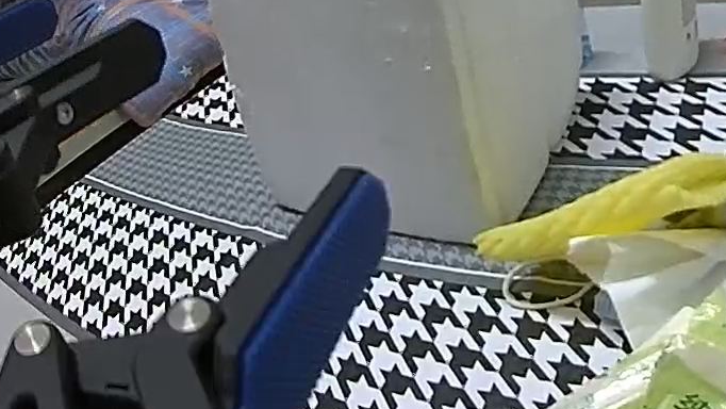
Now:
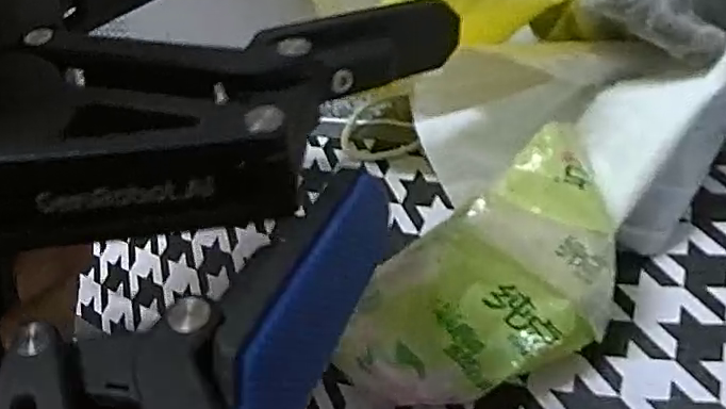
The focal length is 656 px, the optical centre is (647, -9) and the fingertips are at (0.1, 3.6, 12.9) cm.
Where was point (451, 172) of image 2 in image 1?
[630, 320]
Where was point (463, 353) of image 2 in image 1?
out of view
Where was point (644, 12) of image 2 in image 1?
out of view
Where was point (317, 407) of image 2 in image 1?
out of view
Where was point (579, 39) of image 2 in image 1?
[712, 227]
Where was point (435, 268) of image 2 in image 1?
[643, 385]
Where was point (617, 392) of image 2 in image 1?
out of view
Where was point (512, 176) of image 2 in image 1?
[692, 323]
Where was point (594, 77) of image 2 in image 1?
out of view
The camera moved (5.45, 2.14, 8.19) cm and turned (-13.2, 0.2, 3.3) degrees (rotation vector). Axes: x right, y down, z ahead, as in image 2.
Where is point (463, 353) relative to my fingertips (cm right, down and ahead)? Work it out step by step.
Match in image 1: out of view, so can't triangulate
Depth ≈ 13.4 cm
Right of the camera ≈ -4.4 cm
Down from the camera ≈ 8.6 cm
Offset = (right, down, depth) - fingertips = (-4.4, 8.6, 13.4) - (0.1, 3.6, 12.9) = (-4.5, 5.0, 0.5) cm
Is that point where the fingertips would close? no
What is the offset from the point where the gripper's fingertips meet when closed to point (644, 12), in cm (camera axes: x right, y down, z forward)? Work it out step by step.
Match in image 1: out of view, so can't triangulate
Depth ≈ 17.1 cm
Right of the camera = (x - centre x) * depth / focal length = (644 - 647) * 17.1 / 656 = -0.1 cm
Down from the camera = (y - centre y) * depth / focal length = (12 - (-9)) * 17.1 / 656 = 0.5 cm
Offset = (right, down, depth) - fingertips = (-0.1, 0.5, 17.1) - (0.1, 3.6, 12.9) = (-0.2, -3.1, 4.2) cm
Is that point where the fingertips would close? no
